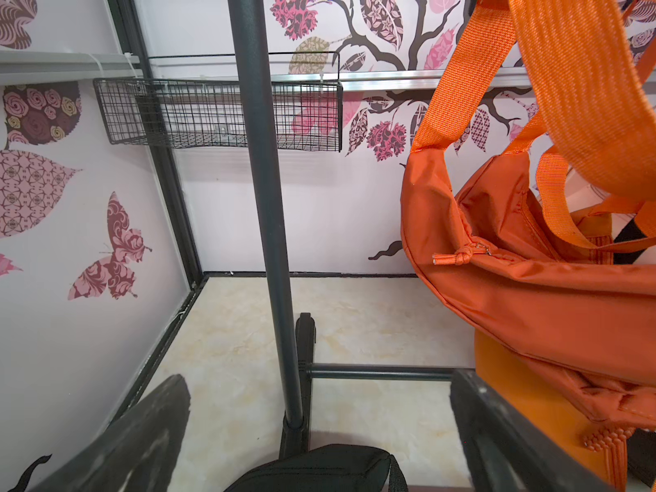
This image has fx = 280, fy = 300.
distance, fingertips to the dark orange bag @ [604, 325] (inches): 9.4
delta to the black bag @ [338, 467] (gripper frame) (inches; use signs: + is right and down and forward): [+1.0, +10.7, +4.1]
